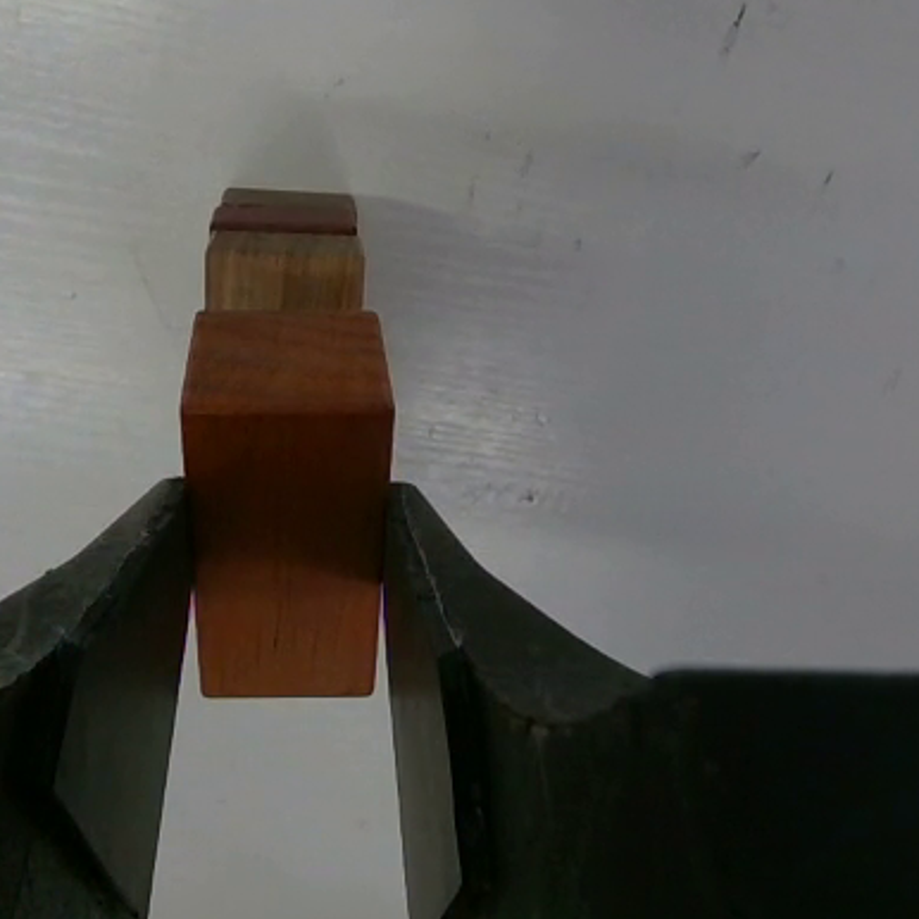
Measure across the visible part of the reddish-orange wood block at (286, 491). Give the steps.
Actual size ≈ 6.4 cm
Edges: (286, 313), (286, 696)
Size in pixels = 696 − 313 = 383 px
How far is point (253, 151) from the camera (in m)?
0.210
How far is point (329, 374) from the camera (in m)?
0.136
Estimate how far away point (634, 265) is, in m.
0.224
